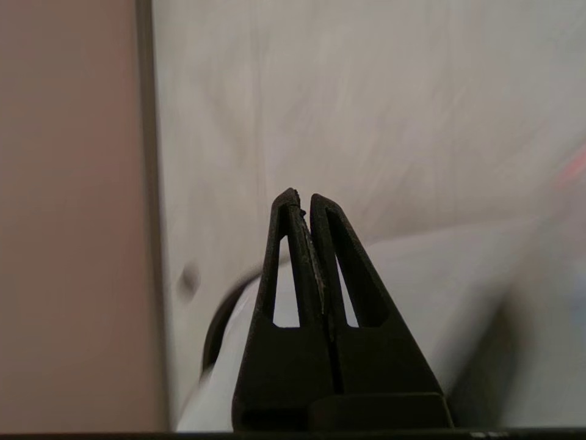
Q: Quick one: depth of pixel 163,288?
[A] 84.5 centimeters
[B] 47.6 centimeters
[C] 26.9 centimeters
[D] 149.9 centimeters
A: A
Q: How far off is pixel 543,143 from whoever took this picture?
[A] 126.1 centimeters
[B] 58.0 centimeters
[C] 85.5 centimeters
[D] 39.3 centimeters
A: D
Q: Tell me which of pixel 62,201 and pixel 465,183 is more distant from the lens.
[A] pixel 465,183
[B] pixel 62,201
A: B
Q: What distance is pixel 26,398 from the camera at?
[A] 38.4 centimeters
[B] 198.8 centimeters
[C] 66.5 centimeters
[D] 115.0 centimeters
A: C
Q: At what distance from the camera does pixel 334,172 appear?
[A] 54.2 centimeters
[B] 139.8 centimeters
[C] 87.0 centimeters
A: A
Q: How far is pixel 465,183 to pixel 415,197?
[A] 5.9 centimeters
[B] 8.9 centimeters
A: A
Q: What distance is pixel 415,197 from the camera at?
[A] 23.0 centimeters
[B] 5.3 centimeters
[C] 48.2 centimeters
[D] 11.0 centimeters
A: C
